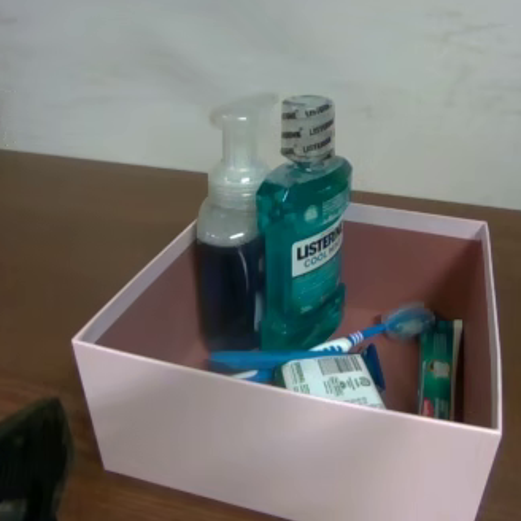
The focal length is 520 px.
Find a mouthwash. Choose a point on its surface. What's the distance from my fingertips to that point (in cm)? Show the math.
Where the fingertips would meet: pixel (316, 425), depth ~ 9.5 cm
Mouthwash: pixel (302, 197), depth ~ 30.4 cm
Ahead = object depth - fingertip depth = 30.4 - 9.5 = 20.9 cm
Right of the fingertips ~ -0.9 cm
Down from the fingertips ~ -5.8 cm
Straight-line distance = sqrt(ahead**2 + right**2 + down**2) = sqrt(20.9**2 + (-0.9)**2 + (-5.8)**2) = 21.7 cm
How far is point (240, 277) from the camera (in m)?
0.330
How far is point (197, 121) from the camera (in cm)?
64.2
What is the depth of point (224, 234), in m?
0.320
